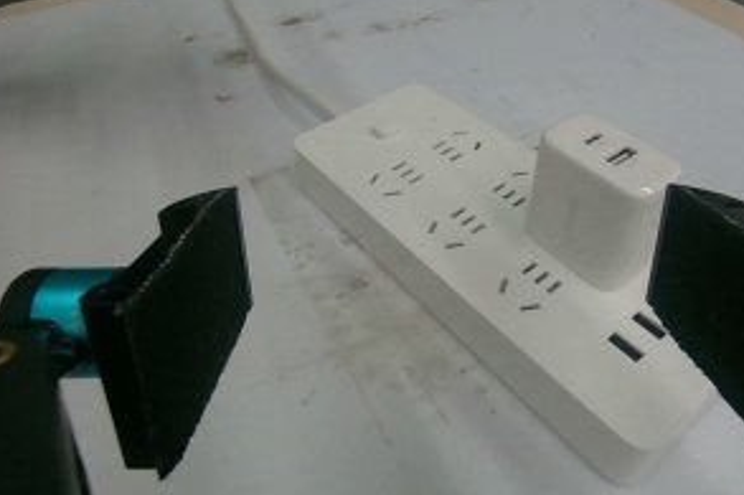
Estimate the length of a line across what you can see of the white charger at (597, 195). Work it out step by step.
Real span: about 5.4 cm
Opposite edges: (573, 269), (618, 132)
Span in the image = sqrt((618 - 573)^2 + (269 - 132)^2) = 144 px
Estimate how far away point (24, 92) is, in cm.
38.4
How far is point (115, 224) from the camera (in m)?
0.288
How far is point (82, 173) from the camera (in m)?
0.318
